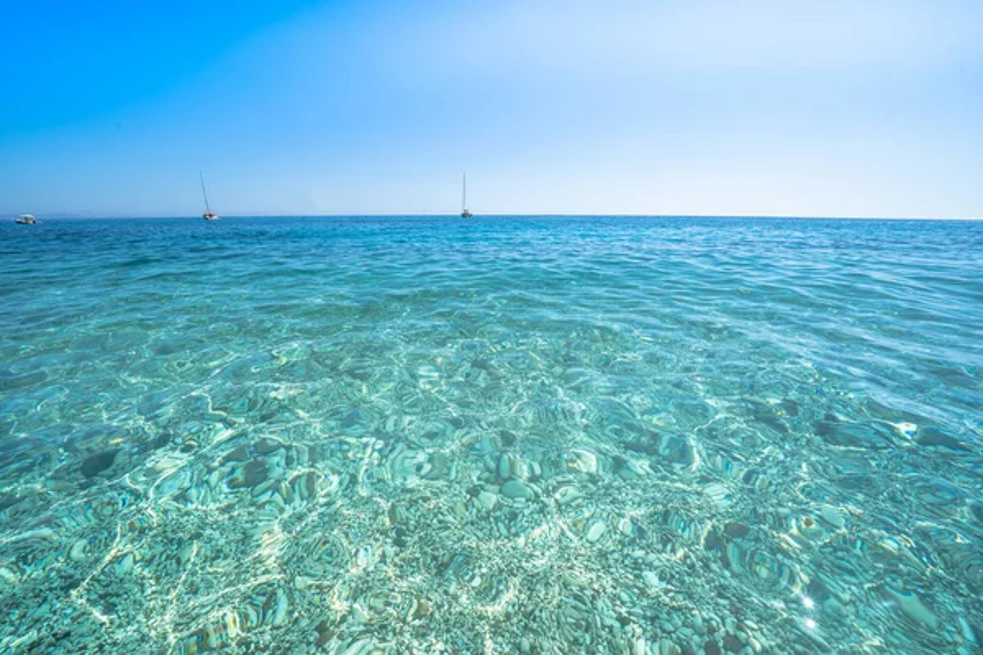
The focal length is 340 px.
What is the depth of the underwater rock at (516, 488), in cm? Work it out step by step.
Endpoints: (500, 492), (532, 490)
Physical size ≈ 33.2 cm
Apparent size = sqrt((532 - 500)^2 + (492 - 490)^2) = 32 px
Depth = focal length * physical size / apparent size = 340 * 33.2 / 32 = 352.8 cm
